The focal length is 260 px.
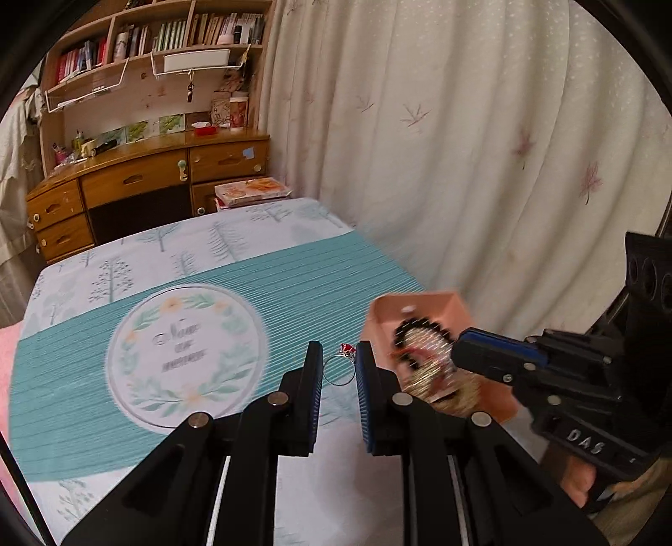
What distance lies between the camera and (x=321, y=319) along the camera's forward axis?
30.7cm

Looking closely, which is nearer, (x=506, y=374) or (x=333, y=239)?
(x=506, y=374)

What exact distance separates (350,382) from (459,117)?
44.5 centimetres

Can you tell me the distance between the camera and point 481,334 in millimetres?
132

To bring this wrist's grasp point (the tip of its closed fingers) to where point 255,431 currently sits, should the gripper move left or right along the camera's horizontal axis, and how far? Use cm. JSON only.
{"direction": "left", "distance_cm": 2.2}

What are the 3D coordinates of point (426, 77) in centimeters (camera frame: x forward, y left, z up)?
(33.0, -16.4, 37.1)

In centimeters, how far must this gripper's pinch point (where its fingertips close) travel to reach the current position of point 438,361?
16.4

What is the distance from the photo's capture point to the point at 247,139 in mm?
896

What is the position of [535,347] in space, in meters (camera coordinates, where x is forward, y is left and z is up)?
(0.111, -0.113, -0.035)

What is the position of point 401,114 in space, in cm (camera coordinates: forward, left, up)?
(39.3, -12.3, 31.6)

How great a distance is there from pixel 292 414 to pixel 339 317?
24.0cm

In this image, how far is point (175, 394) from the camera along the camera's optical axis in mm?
200

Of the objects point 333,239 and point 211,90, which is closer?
point 333,239

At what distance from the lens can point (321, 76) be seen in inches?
23.16

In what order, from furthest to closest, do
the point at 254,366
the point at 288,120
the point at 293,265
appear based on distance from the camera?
the point at 288,120
the point at 293,265
the point at 254,366

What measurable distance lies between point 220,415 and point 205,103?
153.2 centimetres

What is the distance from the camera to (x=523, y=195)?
0.28 m

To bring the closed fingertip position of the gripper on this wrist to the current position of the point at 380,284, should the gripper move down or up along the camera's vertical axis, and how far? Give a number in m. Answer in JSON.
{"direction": "up", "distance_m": 0.036}

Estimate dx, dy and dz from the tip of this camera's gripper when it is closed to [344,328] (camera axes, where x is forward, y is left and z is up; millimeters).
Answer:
(171, -11, -16)

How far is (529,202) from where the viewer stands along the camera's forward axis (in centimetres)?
24.9

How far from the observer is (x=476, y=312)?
35.4 centimetres

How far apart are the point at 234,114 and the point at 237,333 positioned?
3.741ft

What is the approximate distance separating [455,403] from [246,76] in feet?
5.11

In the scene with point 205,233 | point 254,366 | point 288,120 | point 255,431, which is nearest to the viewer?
point 255,431

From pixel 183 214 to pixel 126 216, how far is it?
269mm

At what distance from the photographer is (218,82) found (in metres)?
0.98

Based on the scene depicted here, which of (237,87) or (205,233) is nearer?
(205,233)
